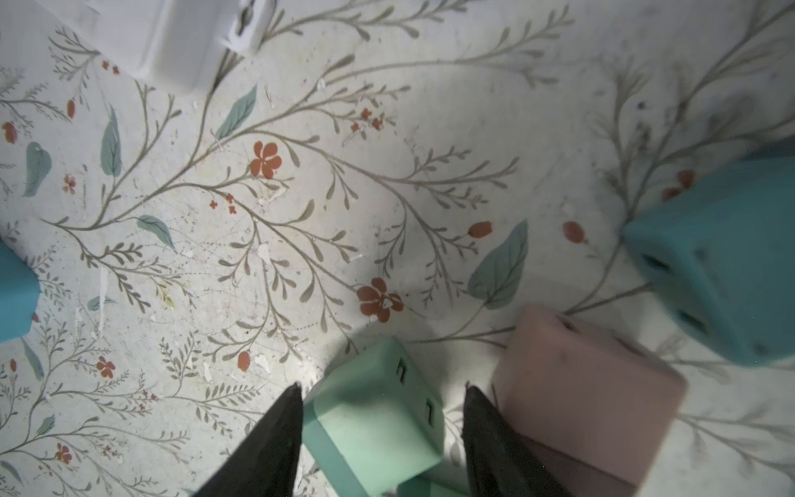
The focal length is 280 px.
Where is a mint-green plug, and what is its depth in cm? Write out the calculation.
Location: (378, 409)
Opposite edges: (316, 462), (430, 387)
Apparent size = √((430 - 316)² + (462 - 387)²) = 136 px
Real size ≈ 5.0 cm
Depth = focal length · real size / apparent size = 280 · 5.0 / 136 = 10.3 cm
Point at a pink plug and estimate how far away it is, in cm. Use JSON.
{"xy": [589, 400], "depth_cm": 8.0}
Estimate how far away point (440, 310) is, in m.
0.113
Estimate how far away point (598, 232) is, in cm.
9.5
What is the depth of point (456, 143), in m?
0.102
